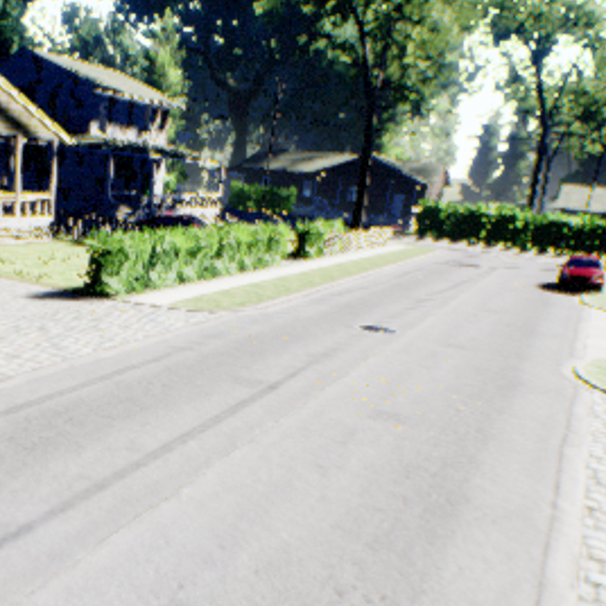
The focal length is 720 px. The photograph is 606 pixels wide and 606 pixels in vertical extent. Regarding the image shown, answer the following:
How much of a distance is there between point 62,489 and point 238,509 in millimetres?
2254

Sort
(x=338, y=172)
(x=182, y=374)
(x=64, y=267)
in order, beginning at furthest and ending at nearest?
(x=338, y=172) > (x=64, y=267) > (x=182, y=374)

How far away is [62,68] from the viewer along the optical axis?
47.2m

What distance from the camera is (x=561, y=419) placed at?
50.6 ft

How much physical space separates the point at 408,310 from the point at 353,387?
11480 millimetres

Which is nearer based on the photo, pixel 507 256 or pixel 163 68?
pixel 507 256

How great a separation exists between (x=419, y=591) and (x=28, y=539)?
4.26 m

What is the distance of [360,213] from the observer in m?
51.4

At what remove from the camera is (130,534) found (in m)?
7.74

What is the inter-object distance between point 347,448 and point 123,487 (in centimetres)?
412

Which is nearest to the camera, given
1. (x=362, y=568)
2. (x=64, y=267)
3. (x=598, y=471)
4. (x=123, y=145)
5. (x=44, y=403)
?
(x=362, y=568)

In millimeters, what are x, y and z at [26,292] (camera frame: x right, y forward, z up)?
(-8227, 20700, 343)

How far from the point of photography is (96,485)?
28.9 feet

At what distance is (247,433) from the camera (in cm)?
1174

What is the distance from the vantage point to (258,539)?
8201mm

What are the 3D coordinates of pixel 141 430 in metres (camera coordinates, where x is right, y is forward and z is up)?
(-2.54, 11.01, -2.01)

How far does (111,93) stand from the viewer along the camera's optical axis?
49274 mm

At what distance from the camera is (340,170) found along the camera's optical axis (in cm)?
7846

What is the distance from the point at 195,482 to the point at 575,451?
7251 mm

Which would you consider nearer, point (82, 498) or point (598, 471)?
point (82, 498)

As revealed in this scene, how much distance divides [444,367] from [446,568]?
1046 centimetres

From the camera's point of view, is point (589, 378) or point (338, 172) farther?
point (338, 172)

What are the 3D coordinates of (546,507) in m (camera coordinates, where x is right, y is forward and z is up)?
(3.31, 10.66, -2.92)
